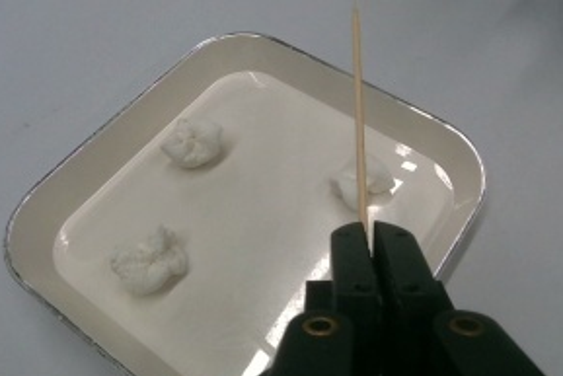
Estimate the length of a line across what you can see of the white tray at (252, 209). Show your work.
Real size ≈ 15.0 cm
Edges: (94, 342), (324, 65)
Apparent size = √((324 - 94)² + (342 - 65)²) = 360 px
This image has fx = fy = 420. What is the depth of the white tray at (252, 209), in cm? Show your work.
Distance from the camera = focal length · real size / apparent size = 420 · 15.0 / 360 = 17.5 cm
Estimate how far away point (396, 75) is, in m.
0.219
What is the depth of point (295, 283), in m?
0.167
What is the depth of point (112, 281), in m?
0.168
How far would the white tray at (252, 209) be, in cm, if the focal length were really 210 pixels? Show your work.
Distance from the camera = focal length · real size / apparent size = 210 · 15.0 / 360 = 8.8 cm
